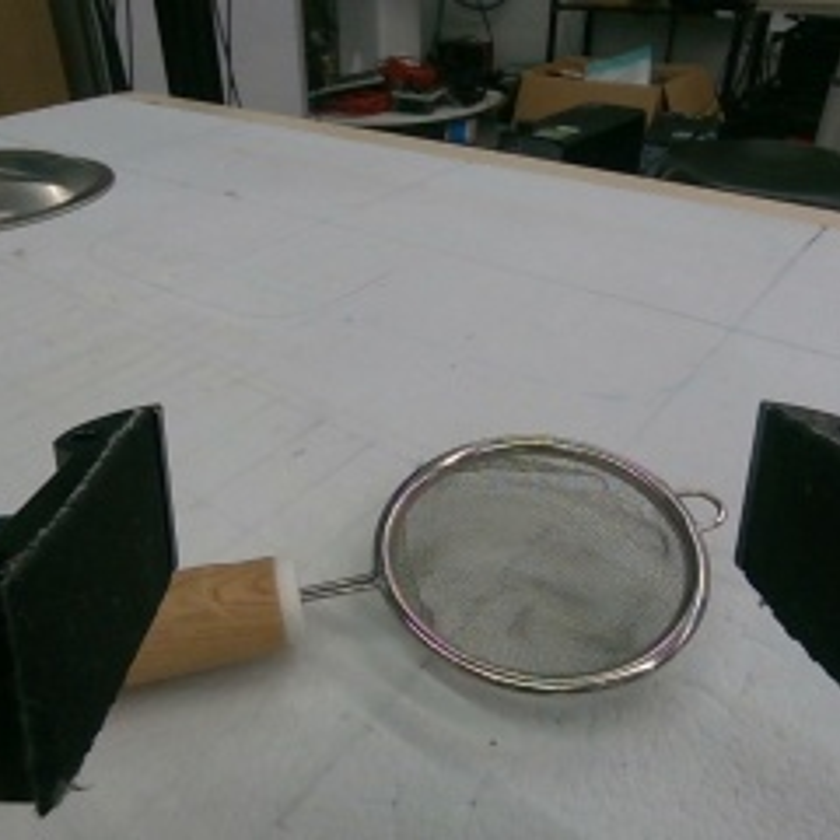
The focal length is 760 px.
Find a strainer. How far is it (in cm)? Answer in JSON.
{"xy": [540, 558], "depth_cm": 18.1}
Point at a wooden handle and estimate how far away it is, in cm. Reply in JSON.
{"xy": [222, 628], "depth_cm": 14.6}
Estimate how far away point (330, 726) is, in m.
0.145
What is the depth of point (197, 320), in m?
0.293
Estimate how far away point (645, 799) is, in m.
0.130
